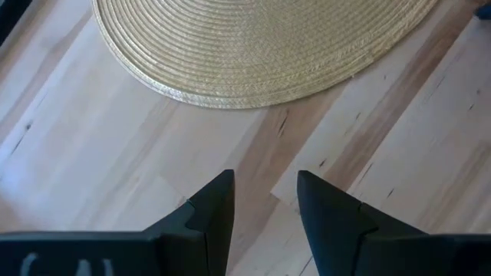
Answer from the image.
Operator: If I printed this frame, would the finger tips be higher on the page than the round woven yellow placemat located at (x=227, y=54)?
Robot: No.
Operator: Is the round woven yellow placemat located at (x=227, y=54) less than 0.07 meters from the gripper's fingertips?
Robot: No.
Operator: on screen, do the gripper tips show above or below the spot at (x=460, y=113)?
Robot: Below.
